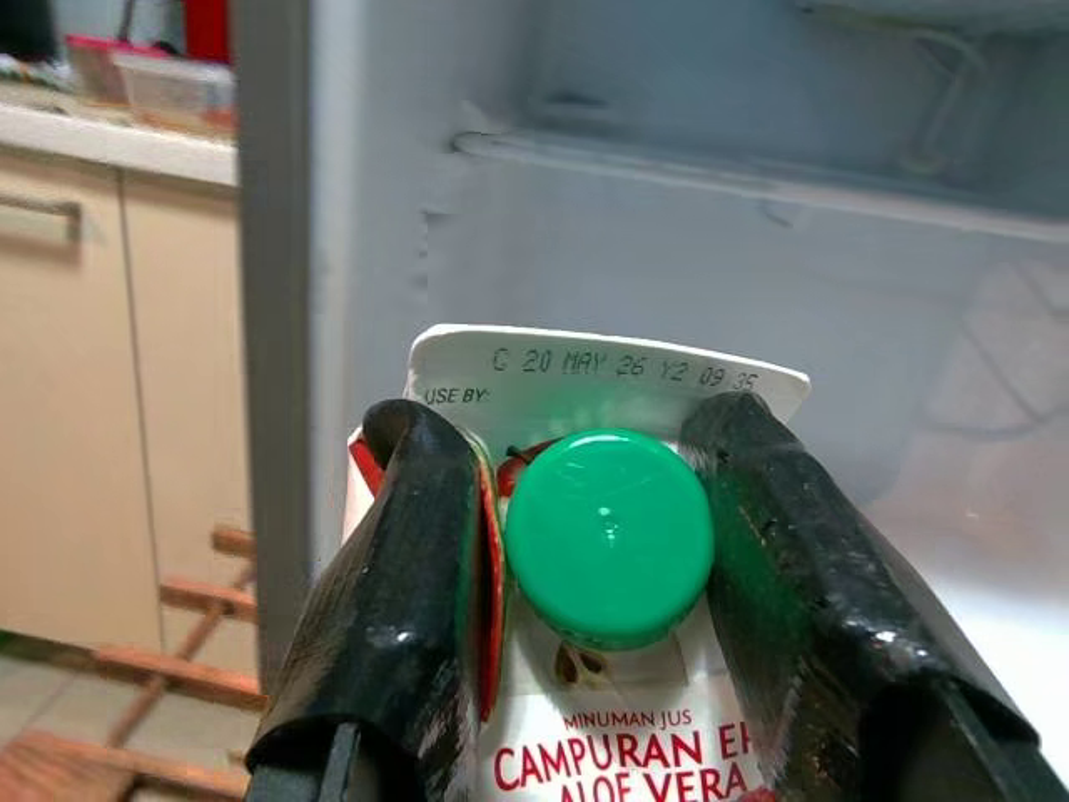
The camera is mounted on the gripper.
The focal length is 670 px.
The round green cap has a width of 0.027 m.
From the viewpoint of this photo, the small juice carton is 0.092 m away.
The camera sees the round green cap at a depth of 0.084 m.
